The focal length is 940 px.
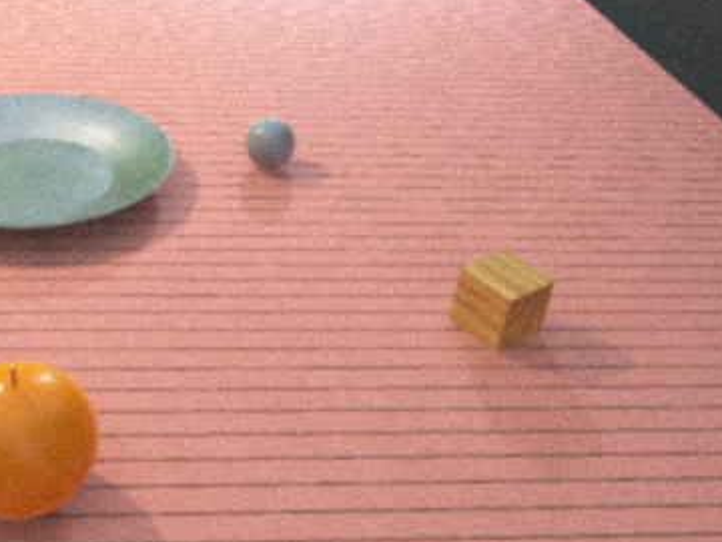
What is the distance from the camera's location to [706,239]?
0.730 m

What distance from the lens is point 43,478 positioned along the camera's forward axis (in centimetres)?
39.5

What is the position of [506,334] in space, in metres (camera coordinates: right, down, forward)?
(0.084, 0.037, 0.579)

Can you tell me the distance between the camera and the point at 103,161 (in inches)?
27.87

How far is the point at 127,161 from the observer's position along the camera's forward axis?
703 mm

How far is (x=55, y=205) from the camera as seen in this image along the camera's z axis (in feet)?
2.123

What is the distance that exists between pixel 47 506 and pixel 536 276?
1.049ft

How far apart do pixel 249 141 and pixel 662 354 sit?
1.067 feet

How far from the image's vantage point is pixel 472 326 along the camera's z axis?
0.591 metres

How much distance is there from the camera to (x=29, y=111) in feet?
2.422

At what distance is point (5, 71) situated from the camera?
834 millimetres

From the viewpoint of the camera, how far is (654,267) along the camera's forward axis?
2.257ft

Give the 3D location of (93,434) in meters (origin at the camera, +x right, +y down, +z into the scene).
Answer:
(-0.123, 0.075, 0.420)

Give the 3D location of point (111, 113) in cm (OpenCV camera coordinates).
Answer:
(-20.3, -12.8, 74.3)
